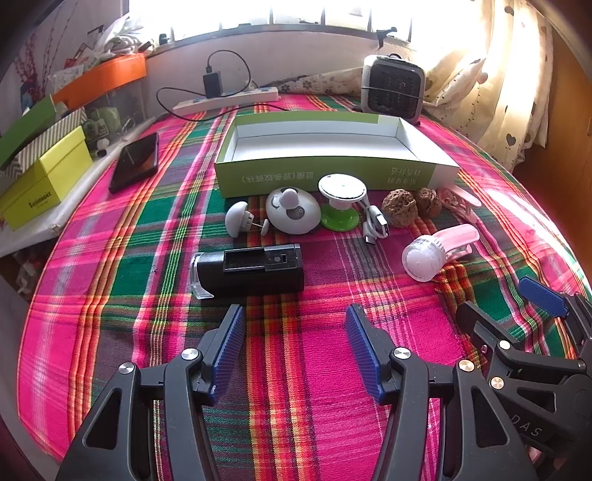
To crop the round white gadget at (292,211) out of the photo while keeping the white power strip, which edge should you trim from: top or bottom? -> Bottom.
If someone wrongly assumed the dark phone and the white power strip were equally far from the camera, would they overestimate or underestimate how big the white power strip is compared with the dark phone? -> Underestimate.
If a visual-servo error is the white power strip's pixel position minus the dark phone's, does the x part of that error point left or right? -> Right.
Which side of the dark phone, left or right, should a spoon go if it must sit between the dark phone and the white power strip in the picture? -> Right.
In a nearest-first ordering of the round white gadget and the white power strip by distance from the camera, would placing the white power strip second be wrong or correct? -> Correct.
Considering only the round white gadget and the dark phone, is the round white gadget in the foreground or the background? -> The foreground.
